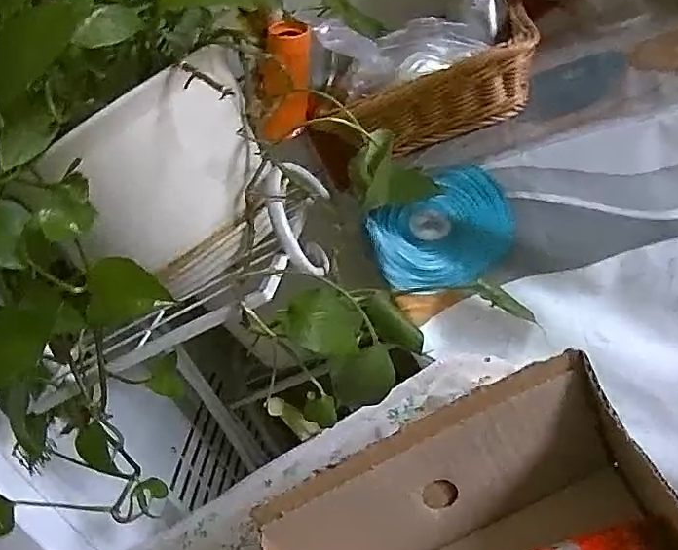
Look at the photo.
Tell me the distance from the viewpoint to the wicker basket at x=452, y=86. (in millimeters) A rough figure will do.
approximately 526 mm
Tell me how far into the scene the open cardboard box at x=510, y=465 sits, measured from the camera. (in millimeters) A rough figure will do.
approximately 355 mm
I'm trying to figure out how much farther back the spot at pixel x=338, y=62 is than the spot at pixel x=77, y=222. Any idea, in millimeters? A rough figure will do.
approximately 144 mm
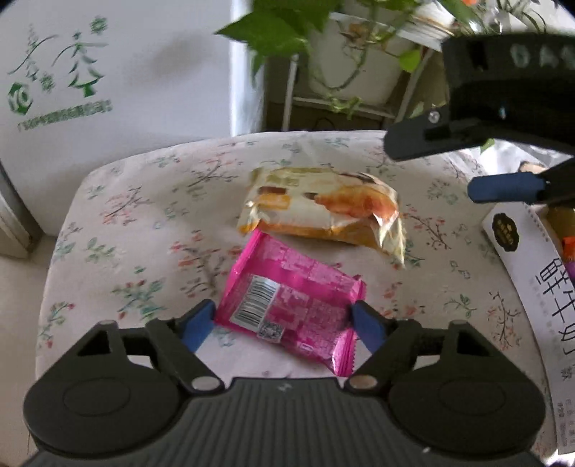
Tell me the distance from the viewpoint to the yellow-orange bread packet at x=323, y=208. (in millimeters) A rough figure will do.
approximately 163 mm
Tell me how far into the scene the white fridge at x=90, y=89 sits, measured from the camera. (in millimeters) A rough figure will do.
approximately 212 mm
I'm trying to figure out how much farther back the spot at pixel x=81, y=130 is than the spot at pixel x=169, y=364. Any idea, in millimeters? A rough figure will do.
approximately 188 mm
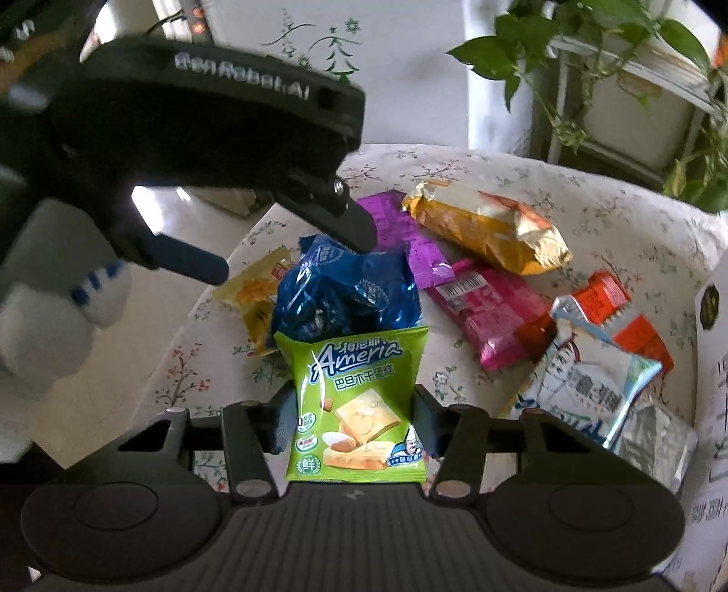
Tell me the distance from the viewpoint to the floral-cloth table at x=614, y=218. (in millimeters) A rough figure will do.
approximately 256 mm
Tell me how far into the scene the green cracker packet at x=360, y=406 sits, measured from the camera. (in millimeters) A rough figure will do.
approximately 127 mm
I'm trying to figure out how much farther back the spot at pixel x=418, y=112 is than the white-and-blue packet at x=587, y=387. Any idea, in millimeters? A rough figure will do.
approximately 223 mm
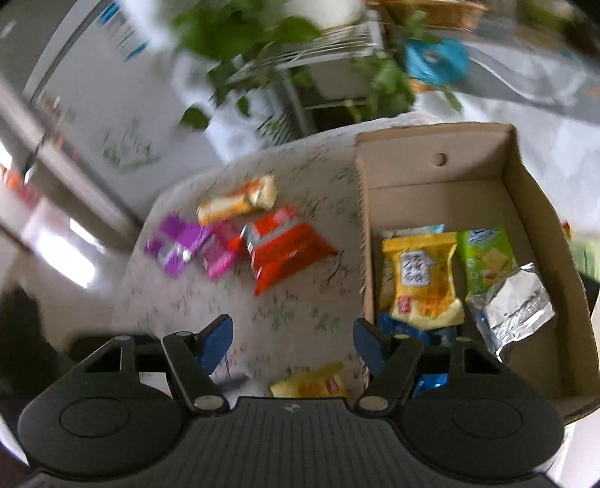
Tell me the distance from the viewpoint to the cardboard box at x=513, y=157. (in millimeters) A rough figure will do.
approximately 226 mm
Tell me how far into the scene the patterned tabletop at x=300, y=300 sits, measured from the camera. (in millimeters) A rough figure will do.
approximately 305 mm
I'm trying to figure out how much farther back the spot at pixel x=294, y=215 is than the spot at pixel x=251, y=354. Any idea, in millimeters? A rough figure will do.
approximately 44 mm
